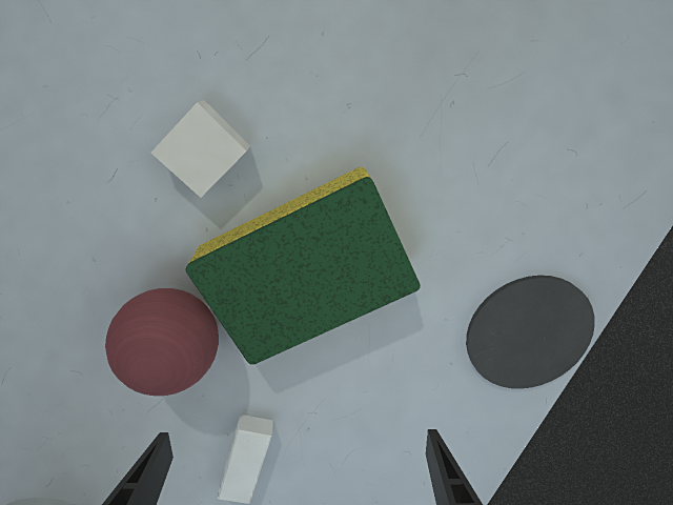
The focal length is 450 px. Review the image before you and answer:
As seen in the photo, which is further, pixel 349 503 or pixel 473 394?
pixel 349 503

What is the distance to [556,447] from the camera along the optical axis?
62.91 inches

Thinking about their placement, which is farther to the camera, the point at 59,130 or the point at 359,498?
the point at 359,498

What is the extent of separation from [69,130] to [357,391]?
235 millimetres

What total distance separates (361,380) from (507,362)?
10.0 cm

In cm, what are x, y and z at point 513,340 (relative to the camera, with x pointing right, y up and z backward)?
(11.8, -5.8, -30.3)

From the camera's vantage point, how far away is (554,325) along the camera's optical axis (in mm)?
301

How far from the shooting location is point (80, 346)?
0.29 metres

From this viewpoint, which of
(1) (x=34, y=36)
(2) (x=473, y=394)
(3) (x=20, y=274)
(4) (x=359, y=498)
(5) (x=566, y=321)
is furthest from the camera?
(4) (x=359, y=498)

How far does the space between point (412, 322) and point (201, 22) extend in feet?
0.69

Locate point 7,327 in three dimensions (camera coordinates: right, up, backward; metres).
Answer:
(-0.201, -0.046, -0.278)

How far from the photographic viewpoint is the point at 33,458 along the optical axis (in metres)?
0.32

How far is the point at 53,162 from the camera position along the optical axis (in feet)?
0.80

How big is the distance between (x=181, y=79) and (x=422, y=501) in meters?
0.34

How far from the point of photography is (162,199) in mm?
255

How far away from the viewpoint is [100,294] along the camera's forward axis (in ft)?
0.90

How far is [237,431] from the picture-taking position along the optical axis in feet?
0.99
